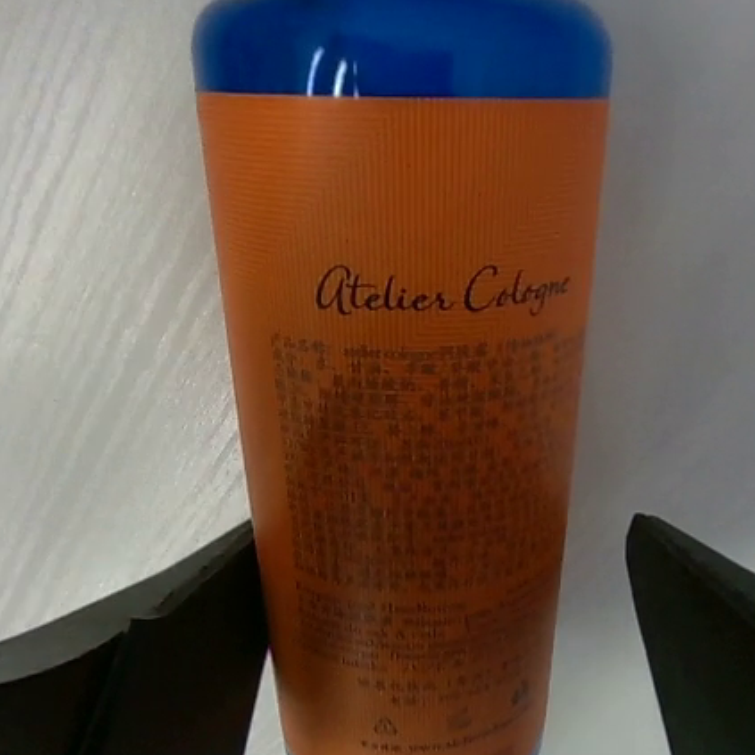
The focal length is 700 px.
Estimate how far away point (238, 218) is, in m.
0.09
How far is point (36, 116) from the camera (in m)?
0.12
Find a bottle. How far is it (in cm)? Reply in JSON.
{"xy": [404, 147], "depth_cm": 8.0}
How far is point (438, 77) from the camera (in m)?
0.08
